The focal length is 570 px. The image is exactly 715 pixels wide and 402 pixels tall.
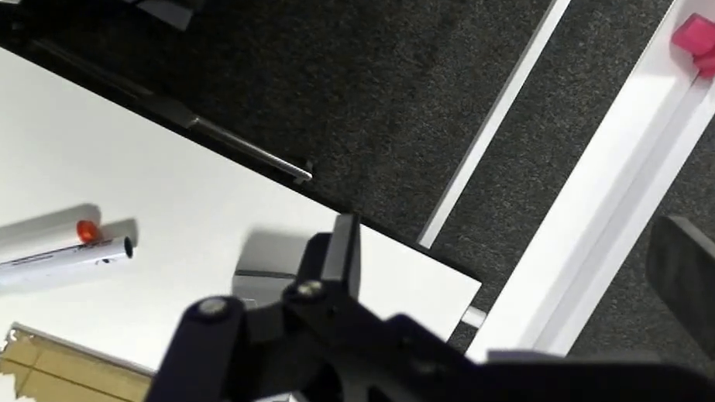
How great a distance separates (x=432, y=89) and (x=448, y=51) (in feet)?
0.267

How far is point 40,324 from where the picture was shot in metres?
0.446

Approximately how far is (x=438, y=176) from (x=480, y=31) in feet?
1.007

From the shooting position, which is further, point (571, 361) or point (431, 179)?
point (431, 179)

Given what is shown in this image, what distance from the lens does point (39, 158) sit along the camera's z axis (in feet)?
1.358

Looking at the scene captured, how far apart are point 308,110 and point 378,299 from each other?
68.6cm

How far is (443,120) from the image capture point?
1134 mm

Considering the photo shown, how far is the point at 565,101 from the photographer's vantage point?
3.763 ft

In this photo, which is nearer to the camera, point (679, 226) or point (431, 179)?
point (679, 226)

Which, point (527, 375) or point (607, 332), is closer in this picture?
point (527, 375)

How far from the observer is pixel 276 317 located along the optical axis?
117mm

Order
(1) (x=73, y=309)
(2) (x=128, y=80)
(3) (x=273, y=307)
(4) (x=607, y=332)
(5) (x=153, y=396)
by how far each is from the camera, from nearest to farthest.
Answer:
(5) (x=153, y=396) < (3) (x=273, y=307) < (1) (x=73, y=309) < (2) (x=128, y=80) < (4) (x=607, y=332)

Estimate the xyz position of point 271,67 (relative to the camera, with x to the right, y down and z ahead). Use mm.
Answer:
(-161, -254, 1072)

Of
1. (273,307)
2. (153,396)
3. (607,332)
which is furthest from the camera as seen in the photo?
(607,332)

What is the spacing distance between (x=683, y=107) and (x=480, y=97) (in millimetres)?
623

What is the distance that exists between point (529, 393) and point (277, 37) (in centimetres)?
104.6

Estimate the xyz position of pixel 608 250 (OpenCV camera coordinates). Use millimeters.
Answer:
(254, 50, 553)

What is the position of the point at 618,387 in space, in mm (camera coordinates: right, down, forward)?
(44, 31, 93)

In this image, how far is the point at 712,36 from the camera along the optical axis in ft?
1.619

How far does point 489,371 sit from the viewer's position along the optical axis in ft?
0.288

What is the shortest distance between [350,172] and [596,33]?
586 millimetres

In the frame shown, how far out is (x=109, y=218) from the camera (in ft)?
1.413

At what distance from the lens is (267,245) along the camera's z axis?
0.451 metres
